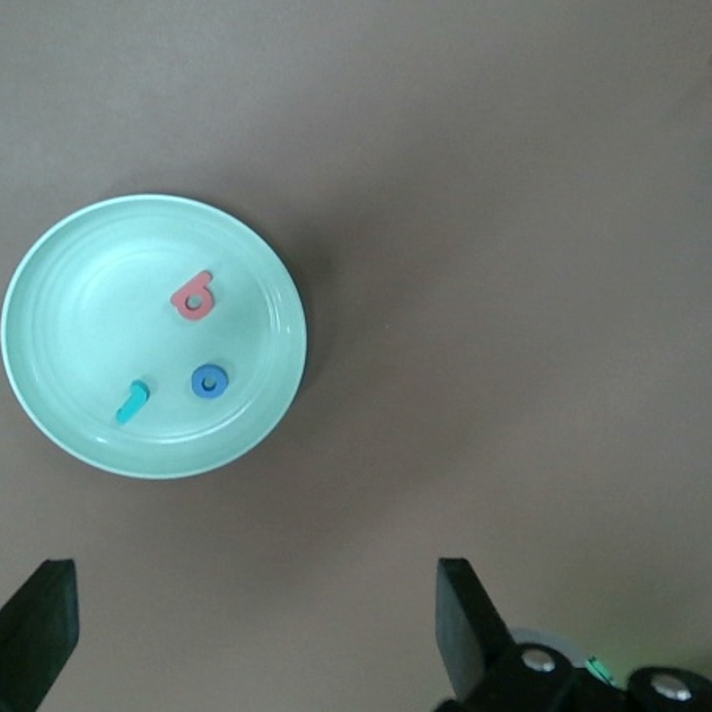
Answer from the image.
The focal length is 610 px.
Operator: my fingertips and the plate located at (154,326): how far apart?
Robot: The gap is 27.9 centimetres.
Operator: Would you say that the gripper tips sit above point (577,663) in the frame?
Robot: Yes.
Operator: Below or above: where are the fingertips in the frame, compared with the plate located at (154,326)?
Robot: In the frame, the fingertips are below the plate located at (154,326).
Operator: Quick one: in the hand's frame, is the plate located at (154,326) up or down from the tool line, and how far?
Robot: Move the gripper 5.0 centimetres up.
